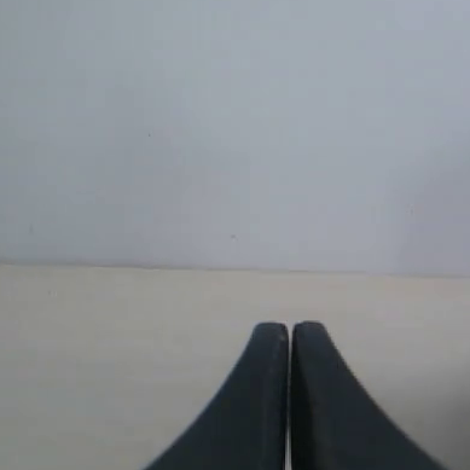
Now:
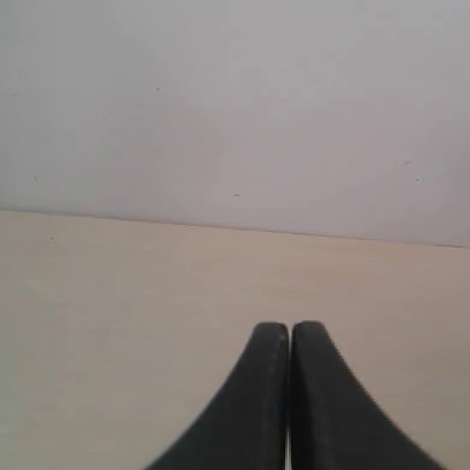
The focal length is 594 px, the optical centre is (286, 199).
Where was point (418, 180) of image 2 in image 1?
[413, 219]
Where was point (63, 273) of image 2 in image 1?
[62, 332]
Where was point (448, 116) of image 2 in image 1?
[439, 155]
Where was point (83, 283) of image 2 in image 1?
[82, 341]
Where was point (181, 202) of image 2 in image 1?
[179, 251]
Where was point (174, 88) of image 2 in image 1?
[167, 140]
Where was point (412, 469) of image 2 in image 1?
on the gripper
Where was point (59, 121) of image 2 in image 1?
[54, 178]
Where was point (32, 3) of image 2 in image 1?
[23, 65]
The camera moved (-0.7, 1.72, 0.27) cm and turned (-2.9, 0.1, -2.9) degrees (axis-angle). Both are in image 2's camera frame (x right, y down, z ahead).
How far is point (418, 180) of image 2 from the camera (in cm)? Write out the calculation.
Same point in image 1: (413, 219)
Lens distortion: small
Corrected for the turn = (413, 219) rotated by (2.9, -0.1, 2.9) degrees = (411, 195)
Disparity in y = 195 − 180 = 15 px
Pixels from centre = 195 − 199 = -4 px
Depth = (focal length × move down − pixels from centre × move ahead) / disparity = (594 × 1.72 − (-4) × 0.27) / 15 = (1021.68 − (-1.08)) / 15 = 1022.76 / 15 = 68.2 cm
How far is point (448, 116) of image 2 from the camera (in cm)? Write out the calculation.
Same point in image 1: (439, 155)
Lens distortion: small
Corrected for the turn = (439, 155) rotated by (2.9, -0.1, 2.9) degrees = (441, 132)
Disparity in y = 132 − 116 = 16 px
Pixels from centre = 132 − 199 = -67 px
Depth = (focal length × move down − pixels from centre × move ahead) / disparity = (594 × 1.72 − (-67) × 0.27) / 16 = (1021.68 − (-18.09)) / 16 = 1039.77 / 16 = 65.0 cm
